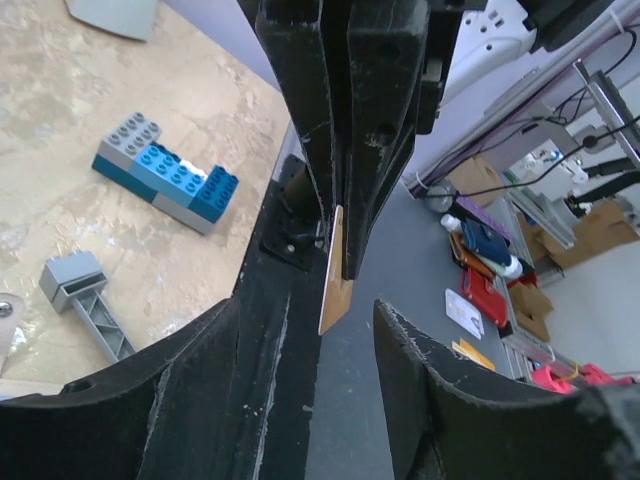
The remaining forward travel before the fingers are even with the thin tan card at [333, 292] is 3 cm.
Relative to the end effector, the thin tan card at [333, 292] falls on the right.
